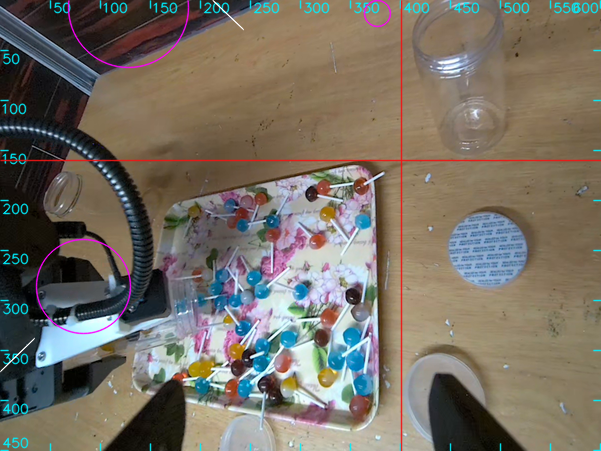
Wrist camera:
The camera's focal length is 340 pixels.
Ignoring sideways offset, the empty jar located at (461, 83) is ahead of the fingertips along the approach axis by 6 in.
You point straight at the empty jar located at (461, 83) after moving 4 in to the right and 2 in up.
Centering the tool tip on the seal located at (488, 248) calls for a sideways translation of 5 in to the right.
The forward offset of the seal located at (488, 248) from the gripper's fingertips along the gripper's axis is 6 in.
